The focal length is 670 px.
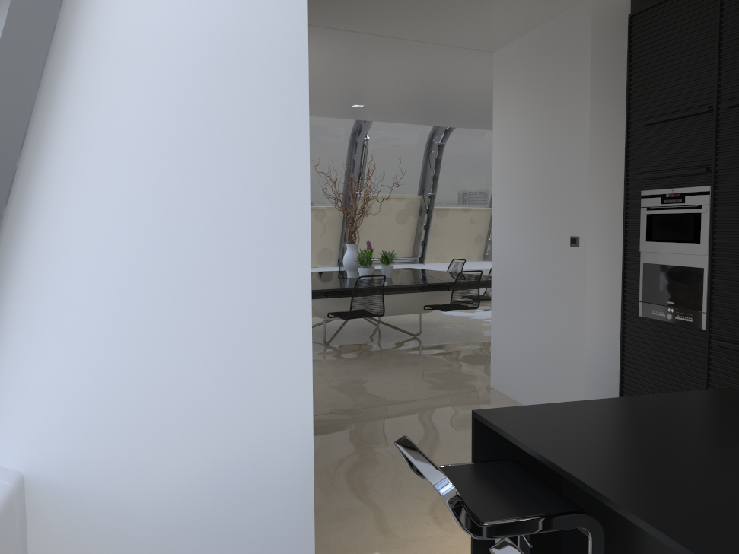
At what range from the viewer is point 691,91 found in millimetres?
3876

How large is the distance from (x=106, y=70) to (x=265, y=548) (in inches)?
69.5

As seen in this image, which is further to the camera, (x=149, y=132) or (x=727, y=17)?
(x=727, y=17)

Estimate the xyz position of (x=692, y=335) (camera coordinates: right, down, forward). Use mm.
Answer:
(1885, 344, 3911)

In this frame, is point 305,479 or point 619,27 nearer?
point 305,479

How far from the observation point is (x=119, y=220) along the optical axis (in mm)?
2282

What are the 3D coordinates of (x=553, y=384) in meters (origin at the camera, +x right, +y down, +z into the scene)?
(1.35, 0.79, 4.91)

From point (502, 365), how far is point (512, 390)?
258 mm

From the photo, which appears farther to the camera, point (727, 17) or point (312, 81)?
point (312, 81)

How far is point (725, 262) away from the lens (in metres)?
3.67

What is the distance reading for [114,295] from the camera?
230 centimetres

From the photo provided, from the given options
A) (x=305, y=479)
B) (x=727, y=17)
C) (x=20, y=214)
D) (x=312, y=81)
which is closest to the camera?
(x=20, y=214)

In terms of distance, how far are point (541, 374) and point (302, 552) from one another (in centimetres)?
301

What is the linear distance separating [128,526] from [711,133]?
138 inches

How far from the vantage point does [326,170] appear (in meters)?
10.8

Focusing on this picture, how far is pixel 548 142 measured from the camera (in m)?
4.90

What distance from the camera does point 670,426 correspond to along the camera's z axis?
197cm

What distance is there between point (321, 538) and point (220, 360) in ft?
3.97

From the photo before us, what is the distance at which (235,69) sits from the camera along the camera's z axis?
2334mm

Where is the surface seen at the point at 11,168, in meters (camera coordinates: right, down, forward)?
(-1.11, -0.34, 2.11)

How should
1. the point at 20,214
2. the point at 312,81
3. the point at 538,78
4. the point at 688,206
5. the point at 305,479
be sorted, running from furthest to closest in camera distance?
the point at 312,81 > the point at 538,78 > the point at 688,206 > the point at 305,479 > the point at 20,214

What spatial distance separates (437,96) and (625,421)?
6232 mm

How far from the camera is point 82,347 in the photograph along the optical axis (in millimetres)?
2283
